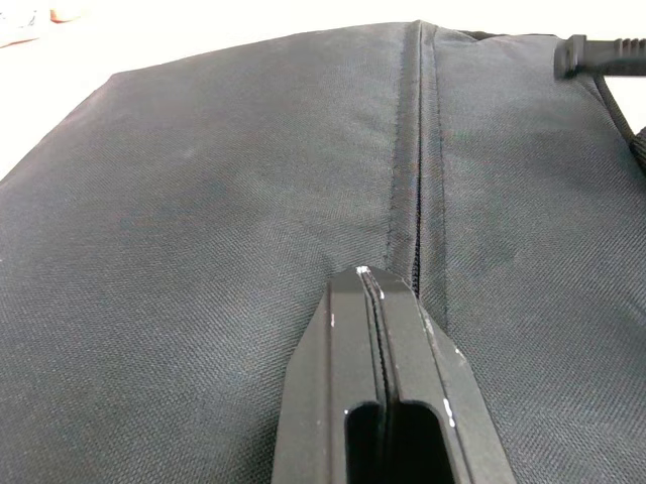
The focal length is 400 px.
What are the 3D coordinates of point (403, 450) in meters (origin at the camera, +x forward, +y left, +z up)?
(0.056, -0.011, -0.030)

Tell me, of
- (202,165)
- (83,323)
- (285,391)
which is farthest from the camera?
(202,165)

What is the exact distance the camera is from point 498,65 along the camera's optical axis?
6.92 inches

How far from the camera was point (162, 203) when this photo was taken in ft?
0.41

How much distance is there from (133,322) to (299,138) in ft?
0.27

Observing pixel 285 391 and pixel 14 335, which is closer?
pixel 285 391

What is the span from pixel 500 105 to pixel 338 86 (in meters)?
0.06

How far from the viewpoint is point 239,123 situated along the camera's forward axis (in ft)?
0.50

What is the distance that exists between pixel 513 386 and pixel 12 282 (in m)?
0.13

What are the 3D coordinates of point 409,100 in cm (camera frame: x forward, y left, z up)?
(15.4, -3.3, 5.5)

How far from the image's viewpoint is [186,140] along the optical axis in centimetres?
15.3

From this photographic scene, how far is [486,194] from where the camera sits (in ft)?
0.38

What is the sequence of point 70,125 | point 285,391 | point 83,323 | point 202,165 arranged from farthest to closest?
1. point 70,125
2. point 202,165
3. point 83,323
4. point 285,391

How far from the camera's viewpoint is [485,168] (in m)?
0.12

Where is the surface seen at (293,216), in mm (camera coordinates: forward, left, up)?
(115, 9, 7)

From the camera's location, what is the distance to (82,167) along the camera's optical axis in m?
0.15

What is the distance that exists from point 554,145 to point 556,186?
0.02 meters

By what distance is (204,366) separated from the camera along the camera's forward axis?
8.4 centimetres

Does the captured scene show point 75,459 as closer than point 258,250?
Yes

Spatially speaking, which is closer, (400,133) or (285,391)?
(285,391)

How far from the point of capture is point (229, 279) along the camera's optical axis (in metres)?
0.10

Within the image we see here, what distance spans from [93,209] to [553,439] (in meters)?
0.14
